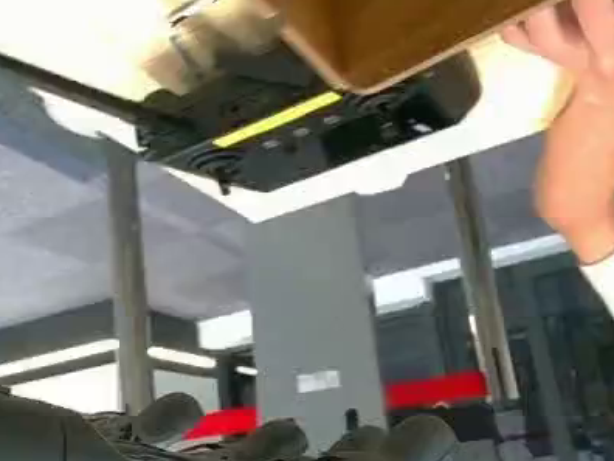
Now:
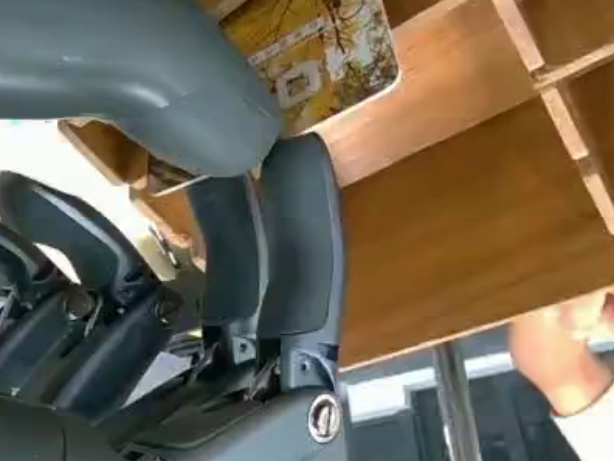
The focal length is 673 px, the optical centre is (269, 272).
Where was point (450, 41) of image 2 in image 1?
out of view
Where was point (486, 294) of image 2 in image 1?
out of view
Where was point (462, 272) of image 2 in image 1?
out of view
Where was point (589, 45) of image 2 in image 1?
out of view
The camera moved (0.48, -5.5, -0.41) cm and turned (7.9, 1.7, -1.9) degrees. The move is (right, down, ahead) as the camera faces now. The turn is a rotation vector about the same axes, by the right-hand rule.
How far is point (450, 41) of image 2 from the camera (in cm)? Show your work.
Same point in image 1: out of view, so can't triangulate
Depth ~ 17.6 cm
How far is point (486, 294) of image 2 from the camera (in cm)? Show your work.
Same point in image 1: out of view, so can't triangulate
Depth ~ 18.3 cm
